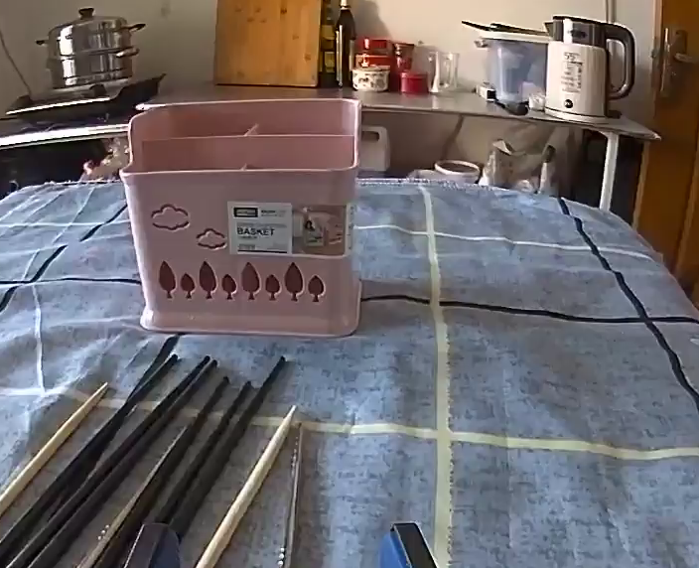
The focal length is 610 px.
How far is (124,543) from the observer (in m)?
0.226

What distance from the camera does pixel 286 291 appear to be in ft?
1.286

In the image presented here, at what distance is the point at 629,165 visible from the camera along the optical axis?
145.1 cm

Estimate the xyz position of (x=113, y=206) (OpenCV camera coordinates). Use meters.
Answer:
(-0.268, -0.097, 0.668)

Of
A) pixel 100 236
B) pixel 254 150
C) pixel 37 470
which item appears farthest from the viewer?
pixel 100 236

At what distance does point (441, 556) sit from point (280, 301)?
0.210m

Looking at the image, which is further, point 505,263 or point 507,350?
point 505,263

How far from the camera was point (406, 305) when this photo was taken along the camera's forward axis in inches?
17.05

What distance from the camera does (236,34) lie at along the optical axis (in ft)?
5.500

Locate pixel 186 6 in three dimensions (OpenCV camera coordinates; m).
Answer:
(-0.468, -0.873, 1.705)

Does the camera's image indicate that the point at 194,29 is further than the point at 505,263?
Yes

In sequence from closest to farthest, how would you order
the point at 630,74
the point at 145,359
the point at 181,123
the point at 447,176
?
1. the point at 145,359
2. the point at 181,123
3. the point at 630,74
4. the point at 447,176

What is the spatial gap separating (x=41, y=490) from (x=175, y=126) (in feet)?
0.916

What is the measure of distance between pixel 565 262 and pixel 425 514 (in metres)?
0.343

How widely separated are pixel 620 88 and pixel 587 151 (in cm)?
41.0

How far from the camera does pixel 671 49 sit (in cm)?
127.1

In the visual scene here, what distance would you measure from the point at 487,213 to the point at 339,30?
3.977 ft

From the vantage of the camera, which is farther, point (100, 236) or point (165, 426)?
point (100, 236)

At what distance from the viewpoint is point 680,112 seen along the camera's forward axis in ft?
4.361

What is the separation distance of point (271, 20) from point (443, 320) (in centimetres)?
148.6

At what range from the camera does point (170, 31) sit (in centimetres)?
173.7

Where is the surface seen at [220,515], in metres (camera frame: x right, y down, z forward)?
(-0.055, 0.100, 0.247)

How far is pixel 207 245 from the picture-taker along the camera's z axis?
0.380 metres
